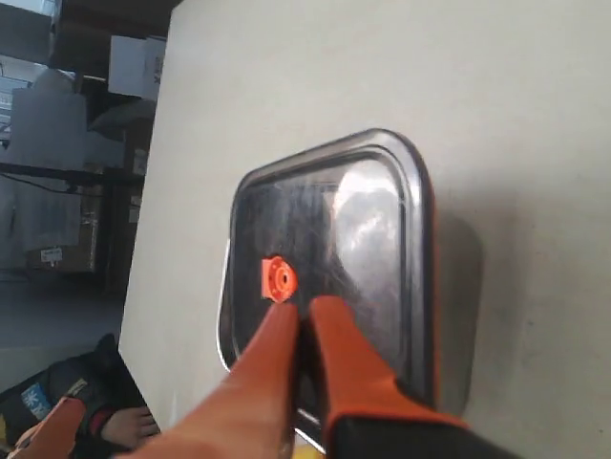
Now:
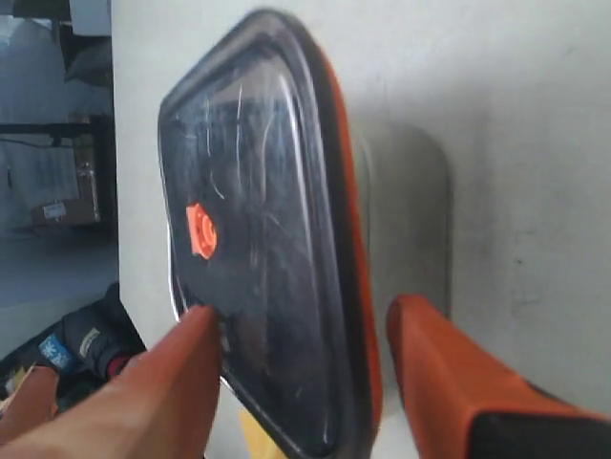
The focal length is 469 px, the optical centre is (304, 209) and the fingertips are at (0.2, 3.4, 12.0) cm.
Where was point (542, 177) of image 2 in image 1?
[552, 263]
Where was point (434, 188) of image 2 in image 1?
[470, 263]
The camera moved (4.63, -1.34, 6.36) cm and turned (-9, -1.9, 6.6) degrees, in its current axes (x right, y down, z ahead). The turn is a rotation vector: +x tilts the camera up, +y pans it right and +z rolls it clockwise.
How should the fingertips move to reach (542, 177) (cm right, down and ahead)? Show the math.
Same point in image 1: (552, 263)
Lens distortion: small
With the camera's turn undone = (552, 263) rotated by (9, 1.9, -6.6) degrees = (572, 159)
Parallax in x = 572 - 542 = 30 px
Pixels from centre = 572 - 304 = 268 px
Depth = (focal length * move right - pixels from centre * move ahead) / parallax = (469 * 4.63 - 268 * 6.36) / 30 = (2171.47 - 1704.48) / 30 = 466.99 / 30 = 15.6 cm
Right of the camera = (x - centre x) * depth / focal length = (542 - 304) * 15.6 / 469 = 7.9 cm
Down from the camera = (y - centre y) * depth / focal length = (177 - 209) * 15.6 / 469 = -1.1 cm
Offset = (right, down, depth) - fingertips = (7.9, -1.1, 15.6) - (0.2, 3.4, 12.0) = (7.7, -4.5, 3.6) cm
If I closed now, would that point be between the fingertips? no
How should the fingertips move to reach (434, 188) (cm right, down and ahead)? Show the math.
Same point in image 1: (470, 263)
Lens distortion: small
With the camera's turn undone = (470, 263) rotated by (9, 1.9, -6.6) degrees = (488, 169)
Parallax in x = 488 - 434 = 54 px
Pixels from centre = 488 - 304 = 184 px
Depth = (focal length * move right - pixels from centre * move ahead) / parallax = (469 * 4.63 - 184 * 6.36) / 54 = (2171.47 - 1170.24) / 54 = 1001.23 / 54 = 18.5 cm
Right of the camera = (x - centre x) * depth / focal length = (434 - 304) * 18.5 / 469 = 5.1 cm
Down from the camera = (y - centre y) * depth / focal length = (188 - 209) * 18.5 / 469 = -0.8 cm
Offset = (right, down, depth) - fingertips = (5.1, -0.8, 18.5) - (0.2, 3.4, 12.0) = (4.9, -4.2, 6.5) cm
If I closed now, would that point be between the fingertips? no
